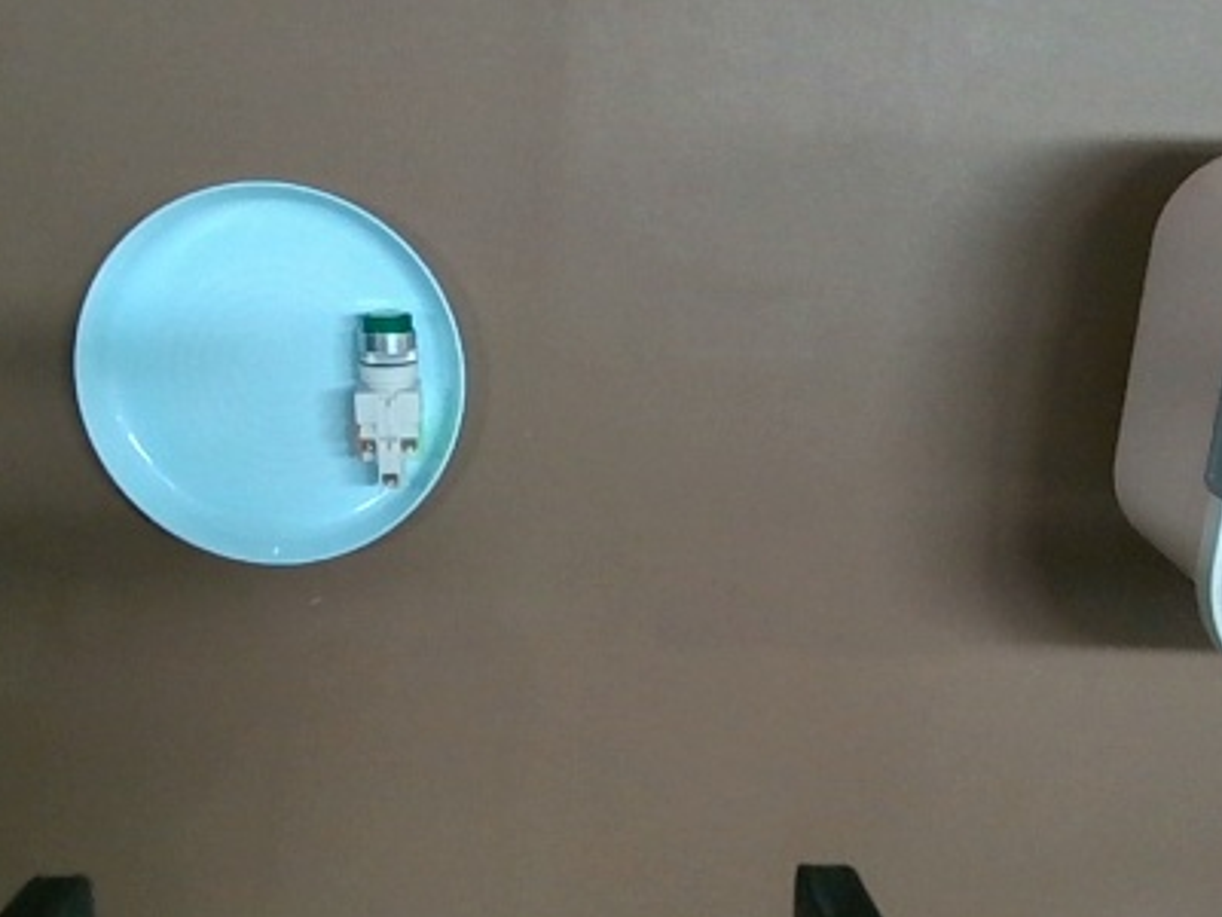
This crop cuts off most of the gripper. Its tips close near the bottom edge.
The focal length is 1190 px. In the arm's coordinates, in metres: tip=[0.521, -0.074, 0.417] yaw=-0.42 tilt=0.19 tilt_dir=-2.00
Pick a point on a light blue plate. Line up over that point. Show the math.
Light blue plate: pixel (227, 301)
Going straight down, the gripper lands at: (504, 339)
Error right in the picture ≈ -0.132 m
Error up in the picture ≈ 0.022 m
Picture right, in the arm's axes = (cos(yaw), sin(yaw)) = (cos(-0.42), sin(-0.42)) = (0.913, -0.408)
Picture up, in the arm's axes = (-sin(yaw), cos(yaw)) = (0.408, 0.913)
Move = error right × picture right + error up × picture up = -0.132 × (0.913, -0.408) + 0.022 × (0.408, 0.913) = (-0.112, 0.074) m
Goal = tip + move = (0.521, -0.074) + (-0.112, 0.074) = (0.409, 0.000) m
Length of the move = √((-0.112)² + 0.074²) = 0.134 m
Lined up before moving (within 0.02 m)? 0.134 ≥ 0.02, so no
